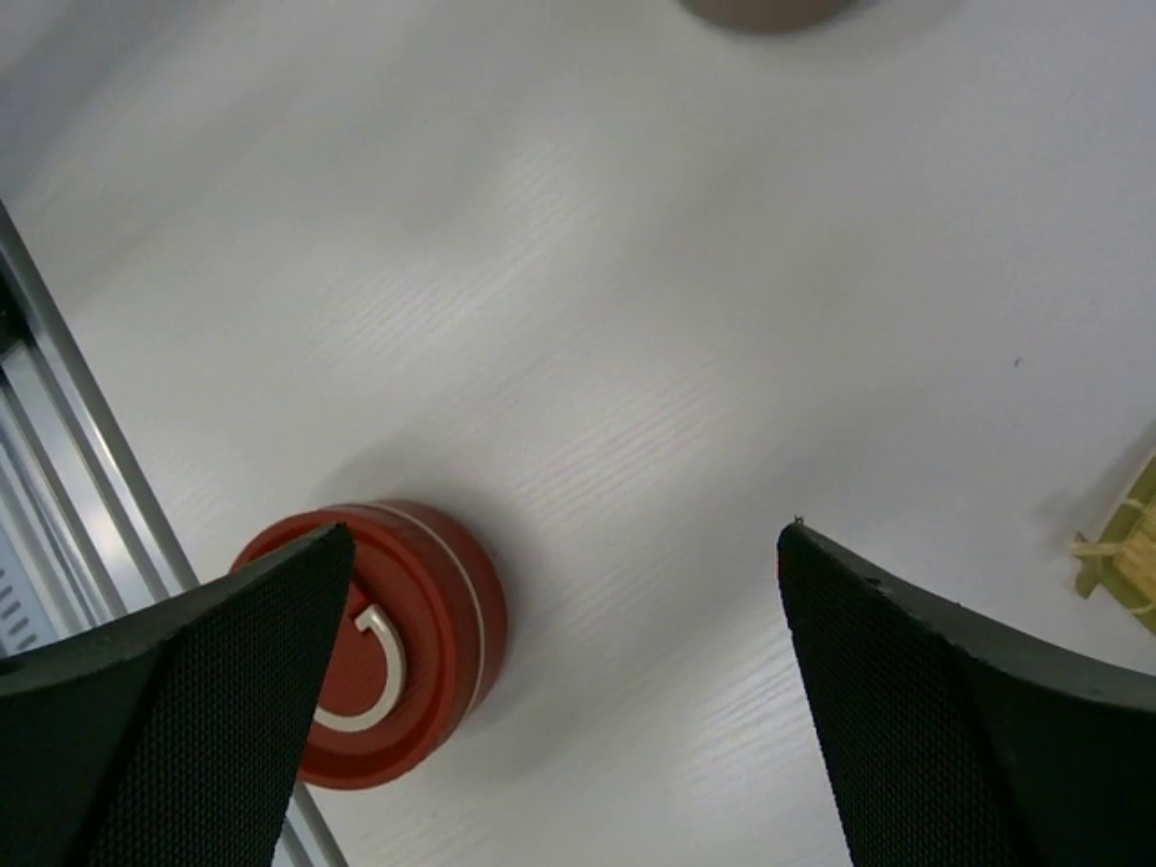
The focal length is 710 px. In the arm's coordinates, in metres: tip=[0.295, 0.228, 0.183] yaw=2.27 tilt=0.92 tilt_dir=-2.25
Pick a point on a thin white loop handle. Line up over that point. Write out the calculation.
Thin white loop handle: at (371, 622)
Spot straight below the gripper: (658, 493)
Error right in the picture ≈ -0.108 m
Error up in the picture ≈ -0.050 m
Picture right, in the arm's axes = (cos(yaw), sin(yaw)) = (cos(2.27), sin(2.27)) = (-0.644, 0.765)
Picture up, in the arm's axes = (-sin(yaw), cos(yaw)) = (-0.765, -0.644)
Move = error right × picture right + error up × picture up = -0.108 × (-0.644, 0.765) + (-0.050) × (-0.765, -0.644) = (0.108, -0.050) m
Goal = tip + move = (0.295, 0.228) + (0.108, -0.050) = (0.403, 0.178) m
Distance to move = √(0.108² + (-0.050)²) = 0.119 m
Lined up to begin with (within 0.02 m)? 0.119 ≥ 0.02, so no
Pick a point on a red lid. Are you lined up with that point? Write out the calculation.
Red lid: at (419, 649)
Spot straight below the gripper: (658, 493)
Error right in the picture ≈ -0.088 m
Error up in the picture ≈ -0.061 m
Picture right, in the arm's axes = (cos(yaw), sin(yaw)) = (cos(2.27), sin(2.27)) = (-0.644, 0.765)
Picture up, in the arm's axes = (-sin(yaw), cos(yaw)) = (-0.765, -0.644)
Move = error right × picture right + error up × picture up = -0.088 × (-0.644, 0.765) + (-0.061) × (-0.765, -0.644) = (0.103, -0.028) m
Goal = tip + move = (0.295, 0.228) + (0.103, -0.028) = (0.398, 0.200) m
Distance to move = √(0.103² + (-0.028)²) = 0.107 m
Lined up (within 0.02 m)? 0.107 ≥ 0.02, so no
